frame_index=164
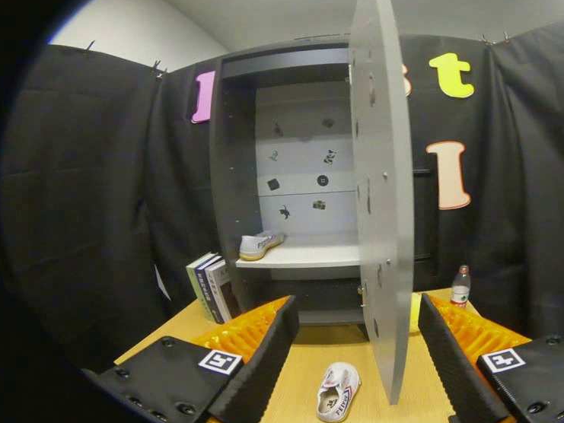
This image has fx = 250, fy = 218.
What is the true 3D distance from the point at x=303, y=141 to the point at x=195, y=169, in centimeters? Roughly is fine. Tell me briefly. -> Straight line: 40cm.
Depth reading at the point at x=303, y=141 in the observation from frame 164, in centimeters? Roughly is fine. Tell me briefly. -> Roughly 55cm.
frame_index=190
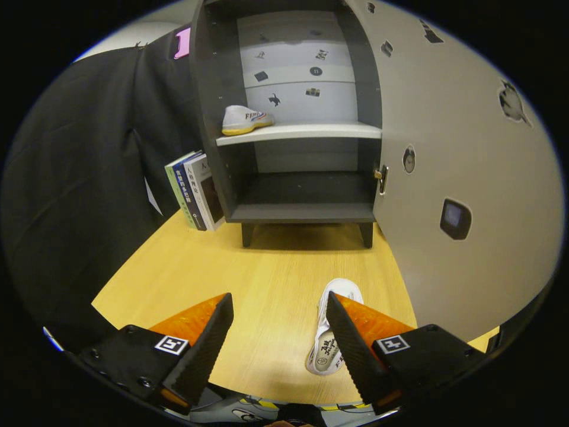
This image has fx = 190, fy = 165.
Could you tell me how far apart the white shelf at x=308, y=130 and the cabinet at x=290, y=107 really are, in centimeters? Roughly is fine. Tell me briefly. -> Looks like 29cm.
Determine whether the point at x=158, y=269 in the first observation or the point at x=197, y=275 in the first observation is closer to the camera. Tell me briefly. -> The point at x=197, y=275 in the first observation, it seems.
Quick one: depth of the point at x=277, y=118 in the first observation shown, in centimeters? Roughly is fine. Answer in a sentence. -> That's 55cm.
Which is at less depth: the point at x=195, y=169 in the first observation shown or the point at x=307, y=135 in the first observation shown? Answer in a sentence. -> The point at x=307, y=135 in the first observation shown sits closer.
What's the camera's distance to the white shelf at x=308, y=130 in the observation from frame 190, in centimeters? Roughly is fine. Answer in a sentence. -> Its depth is about 31cm.
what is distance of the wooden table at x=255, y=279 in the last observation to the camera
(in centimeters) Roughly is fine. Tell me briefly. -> Maybe 36cm.
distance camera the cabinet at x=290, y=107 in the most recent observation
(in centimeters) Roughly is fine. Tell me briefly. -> Approximately 51cm.
